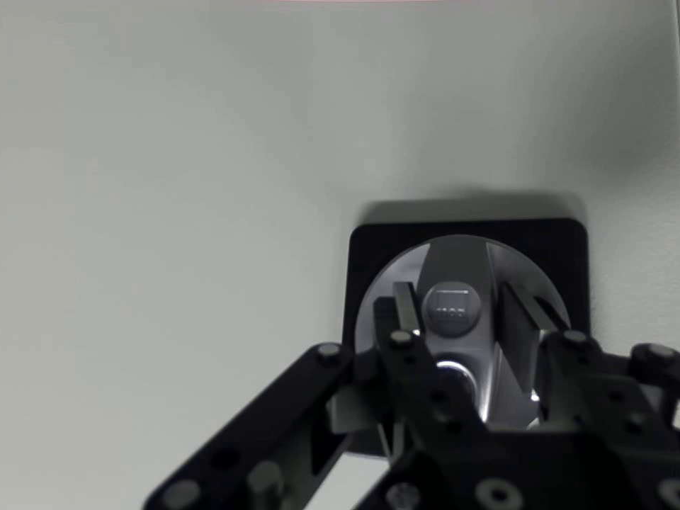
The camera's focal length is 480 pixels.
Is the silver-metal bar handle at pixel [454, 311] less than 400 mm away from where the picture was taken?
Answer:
Yes
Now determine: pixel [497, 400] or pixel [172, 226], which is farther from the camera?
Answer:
Pixel [172, 226]
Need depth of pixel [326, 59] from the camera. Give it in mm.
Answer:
221 mm
